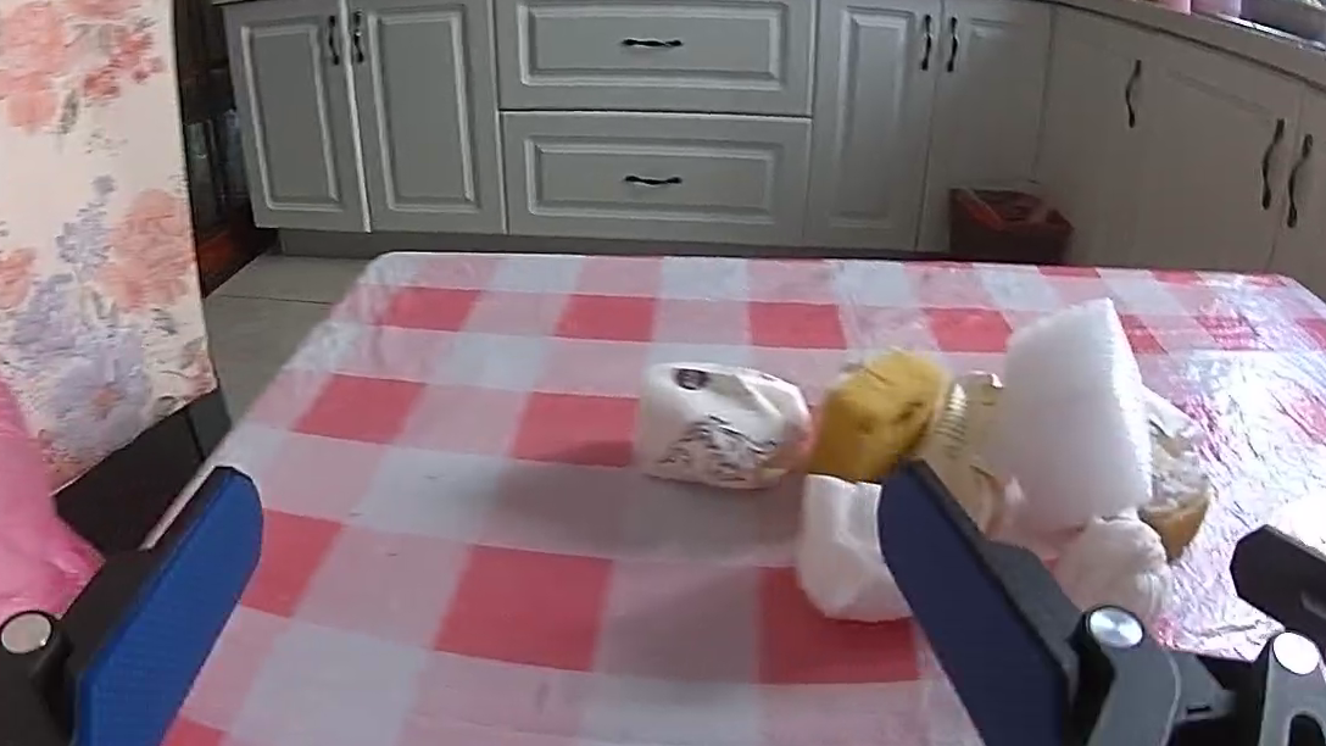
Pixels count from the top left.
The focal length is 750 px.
Copying the photo's arrangement of the white foam block @ (1069, 419) and the printed white wrapper onto a shelf, which side would the printed white wrapper occupy, left or right?
left
Which direction, right or left in the image, do you nudge the white foam block @ (1069, 419) to move it farther from the printed white wrapper?
right
If the camera rolled a half turn around its lens axis, which side of the image would the small red bin @ (1008, 224) be on, left or right?
left
